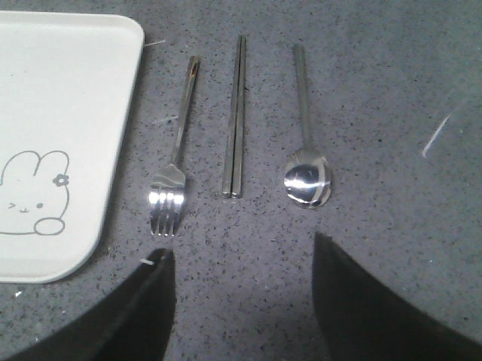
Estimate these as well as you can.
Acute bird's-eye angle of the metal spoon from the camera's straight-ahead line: 4°
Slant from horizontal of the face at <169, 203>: 9°
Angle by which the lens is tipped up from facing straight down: 31°
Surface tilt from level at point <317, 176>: 3°
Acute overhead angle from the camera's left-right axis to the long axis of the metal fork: 89°
